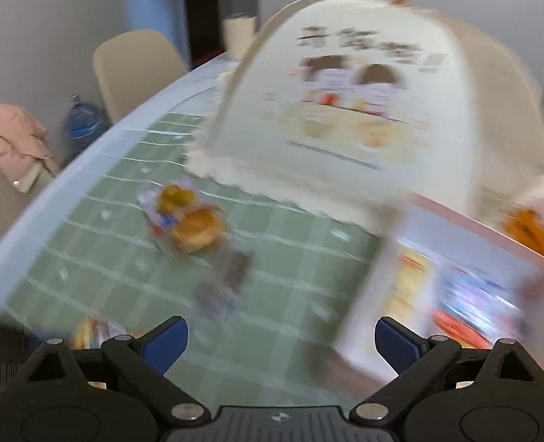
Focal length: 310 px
Operator: Could you estimate how far point (152, 314) is from the camera? Use a full sentence.
Robot: The estimated depth of point (152, 314) from the camera is 27.0 cm.
Operator: Could you estimate how far point (195, 145) is from the camera? Use a full sentence.
Robot: The estimated depth of point (195, 145) from the camera is 46.6 cm.
Operator: Could you estimate how far point (83, 334) is from the camera? Use a full sentence.
Robot: The estimated depth of point (83, 334) from the camera is 25.0 cm.
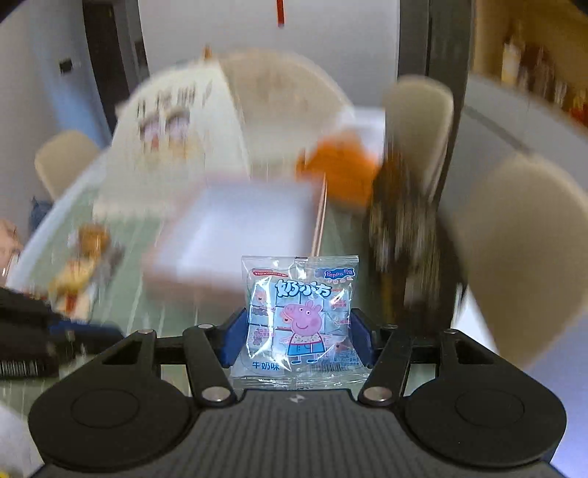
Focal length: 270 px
Operator: Could you estimate how far the table located at (161, 309) is from the camera? Use a full sentence.
Robot: The estimated depth of the table located at (161, 309) from the camera is 30.8 cm.
Operator: Could you estimate how far the Peppa Pig milk-candy packet located at (300, 324) is from the camera? Use a full sentence.
Robot: The estimated depth of the Peppa Pig milk-candy packet located at (300, 324) from the camera is 12.8 cm.
Operator: Could you estimate how far the pink box located at (235, 235) is from the camera? Use a full sentence.
Robot: The estimated depth of the pink box located at (235, 235) from the camera is 39.8 cm.
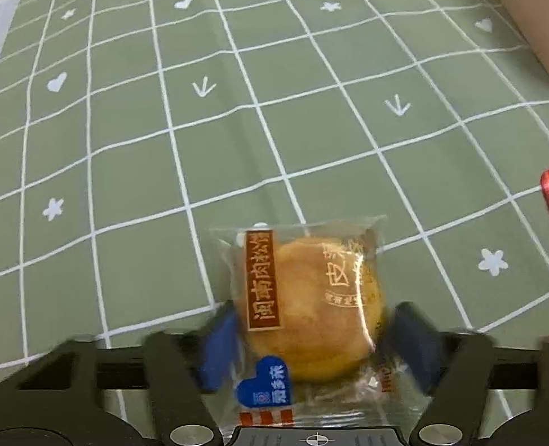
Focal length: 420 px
Operator: Could you estimate how far the green checked tablecloth located at (134, 177) is from the camera? Use a full sentence.
Robot: The estimated depth of the green checked tablecloth located at (134, 177) from the camera is 20.1 cm.
Operator: Could you estimate how far point (302, 256) is from the camera? Use a full sentence.
Robot: The estimated depth of point (302, 256) from the camera is 14.3 cm.
Operator: Could you estimate how far point (473, 319) is from the camera? Use a full sentence.
Robot: The estimated depth of point (473, 319) from the camera is 15.4 cm.
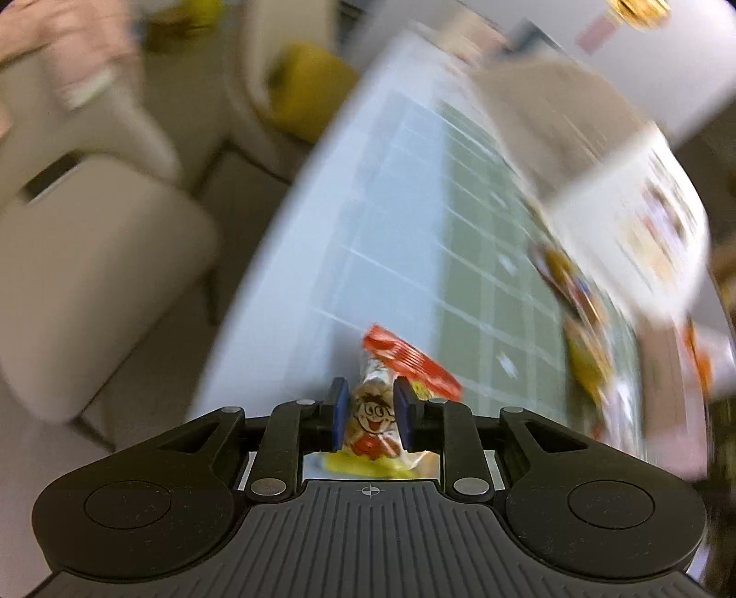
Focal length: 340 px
Operator: Could you estimate how far point (325, 27) is from the camera? Use a full sentence.
Robot: The estimated depth of point (325, 27) from the camera is 77.5 cm.
Operator: Could you estimate how far point (413, 86) is from the camera? Use a full sentence.
Robot: The estimated depth of point (413, 86) from the camera is 40.4 cm.
Operator: Could you estimate how far point (201, 353) is from the camera? Use a full sentence.
Robot: The estimated depth of point (201, 353) from the camera is 79.7 cm.
